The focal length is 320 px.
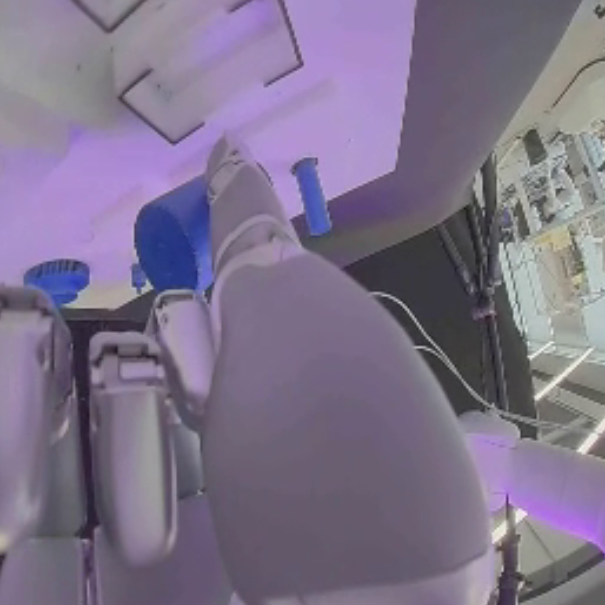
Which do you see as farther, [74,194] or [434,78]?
[434,78]

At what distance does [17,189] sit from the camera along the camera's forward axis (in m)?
0.12

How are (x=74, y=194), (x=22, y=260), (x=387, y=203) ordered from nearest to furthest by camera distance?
(x=74, y=194), (x=22, y=260), (x=387, y=203)

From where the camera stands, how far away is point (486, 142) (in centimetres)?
32.4

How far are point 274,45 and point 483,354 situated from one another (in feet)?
2.48

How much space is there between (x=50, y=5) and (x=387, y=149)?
0.25 metres

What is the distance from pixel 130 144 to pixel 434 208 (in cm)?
49.4

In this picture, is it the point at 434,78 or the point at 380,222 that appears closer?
the point at 434,78

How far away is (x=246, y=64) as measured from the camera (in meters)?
0.11

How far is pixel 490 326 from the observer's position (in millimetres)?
701

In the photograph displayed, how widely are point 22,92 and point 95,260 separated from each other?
6.80 inches

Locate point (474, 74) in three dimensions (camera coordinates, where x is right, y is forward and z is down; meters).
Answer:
(0.130, 0.193, -0.131)

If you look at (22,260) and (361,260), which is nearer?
(22,260)

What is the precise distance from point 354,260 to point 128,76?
60.5cm

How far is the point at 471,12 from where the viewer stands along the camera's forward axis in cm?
13.8

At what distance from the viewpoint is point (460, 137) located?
28.8 centimetres

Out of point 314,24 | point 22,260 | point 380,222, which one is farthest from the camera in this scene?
point 380,222

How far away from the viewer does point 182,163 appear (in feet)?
0.57

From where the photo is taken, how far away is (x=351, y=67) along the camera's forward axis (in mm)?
154

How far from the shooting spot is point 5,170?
0.355 ft

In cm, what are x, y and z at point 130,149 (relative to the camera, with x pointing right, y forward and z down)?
(-9.1, 14.6, -6.7)

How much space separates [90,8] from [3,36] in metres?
0.04

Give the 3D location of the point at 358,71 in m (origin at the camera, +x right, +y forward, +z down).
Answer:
(0.034, 0.159, -0.102)
